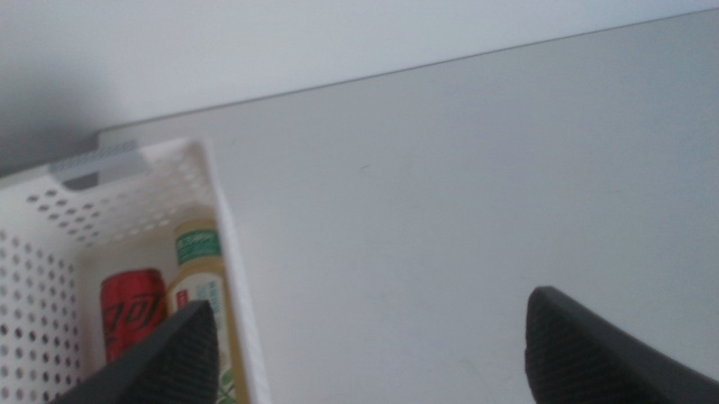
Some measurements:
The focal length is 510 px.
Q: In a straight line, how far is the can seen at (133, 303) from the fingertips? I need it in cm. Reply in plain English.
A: The gap between the jaw tips and the can seen at (133, 303) is about 39 cm.
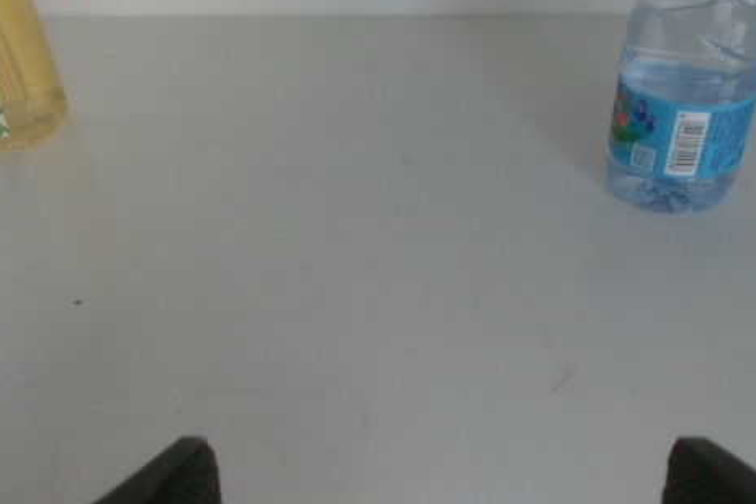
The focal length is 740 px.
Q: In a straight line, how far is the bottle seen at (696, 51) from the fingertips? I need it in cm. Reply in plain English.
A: The gap between the jaw tips and the bottle seen at (696, 51) is about 27 cm.
